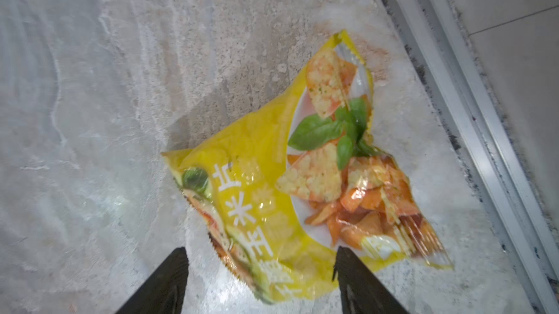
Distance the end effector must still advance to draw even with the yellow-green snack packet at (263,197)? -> Approximately 21 mm
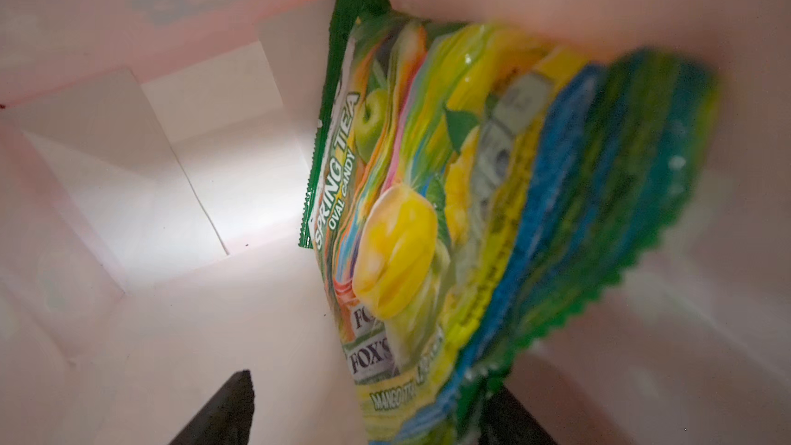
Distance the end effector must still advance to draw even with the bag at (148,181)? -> Approximately 120 mm
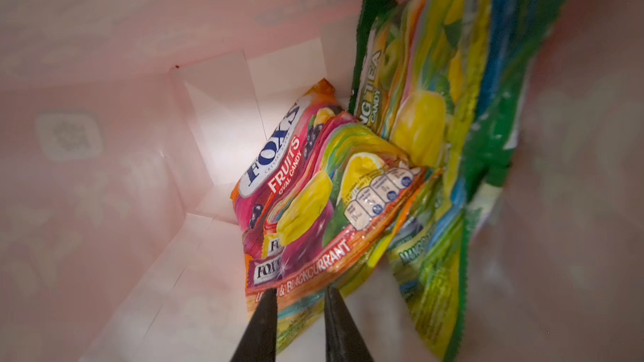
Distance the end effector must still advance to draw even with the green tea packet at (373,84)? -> Approximately 96 mm
